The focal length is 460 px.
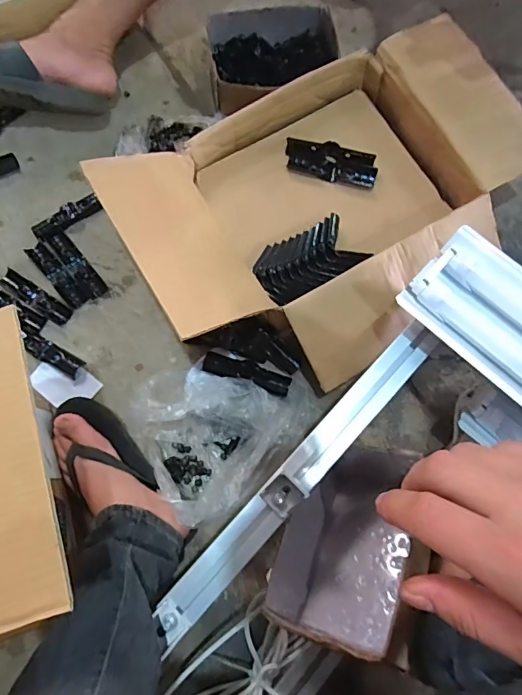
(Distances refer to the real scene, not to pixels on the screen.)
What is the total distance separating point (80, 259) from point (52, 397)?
0.223 meters

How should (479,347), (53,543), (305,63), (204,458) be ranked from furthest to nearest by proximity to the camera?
1. (305,63)
2. (204,458)
3. (479,347)
4. (53,543)

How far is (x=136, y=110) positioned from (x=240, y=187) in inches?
11.83

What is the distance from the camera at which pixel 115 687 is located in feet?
1.248

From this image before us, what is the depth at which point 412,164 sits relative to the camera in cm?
67.9

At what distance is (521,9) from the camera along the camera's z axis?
33.44 inches

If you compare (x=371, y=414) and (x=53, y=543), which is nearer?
(x=53, y=543)

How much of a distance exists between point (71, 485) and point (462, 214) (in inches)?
24.70

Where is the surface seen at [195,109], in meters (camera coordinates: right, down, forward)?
(-0.116, -0.422, 0.816)

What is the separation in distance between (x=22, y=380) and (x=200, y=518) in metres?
0.292

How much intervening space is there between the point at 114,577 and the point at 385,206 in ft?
1.891

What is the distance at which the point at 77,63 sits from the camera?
0.741m

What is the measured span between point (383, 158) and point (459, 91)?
0.433ft

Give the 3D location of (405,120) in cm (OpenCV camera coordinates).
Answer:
(21.5, -33.6, 68.3)

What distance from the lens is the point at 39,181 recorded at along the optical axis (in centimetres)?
77.5

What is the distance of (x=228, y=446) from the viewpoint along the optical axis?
2.159ft

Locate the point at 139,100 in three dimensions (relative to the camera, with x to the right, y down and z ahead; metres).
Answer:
(-0.217, -0.441, 0.821)

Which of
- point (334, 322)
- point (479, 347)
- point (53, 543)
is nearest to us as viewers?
point (53, 543)

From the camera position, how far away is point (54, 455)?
61.8cm

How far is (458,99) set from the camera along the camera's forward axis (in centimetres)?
64.6

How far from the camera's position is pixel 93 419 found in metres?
0.629

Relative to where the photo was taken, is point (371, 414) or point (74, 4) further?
point (74, 4)

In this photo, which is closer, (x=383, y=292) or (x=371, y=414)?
(x=371, y=414)
